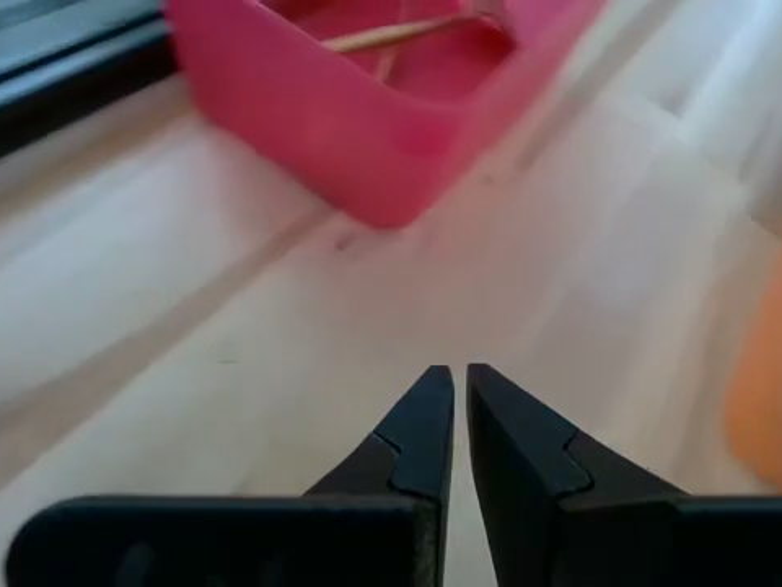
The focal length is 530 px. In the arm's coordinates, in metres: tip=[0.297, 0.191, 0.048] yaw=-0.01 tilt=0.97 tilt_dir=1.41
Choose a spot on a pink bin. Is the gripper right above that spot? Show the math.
Pink bin: pixel (380, 90)
Where the gripper would land: (407, 474)
Error right in the picture ≈ -0.022 m
Error up in the picture ≈ 0.083 m
Picture right, in the arm's axes = (cos(yaw), sin(yaw)) = (cos(-0.01), sin(-0.01)) = (1.000, -0.010)
Picture up, in the arm's axes = (-sin(yaw), cos(yaw)) = (0.010, 1.000)
Move = error right * picture right + error up * picture up = -0.022 * (1.000, -0.010) + 0.083 * (0.010, 1.000) = (-0.021, 0.083) m
Target = tip + move = (0.297, 0.191) + (-0.021, 0.083) = (0.276, 0.274) m
Length of the move = sqrt((-0.021)^2 + 0.083^2) = 0.086 m
Lined up (within 0.02 m)? 0.086 >= 0.02, so no
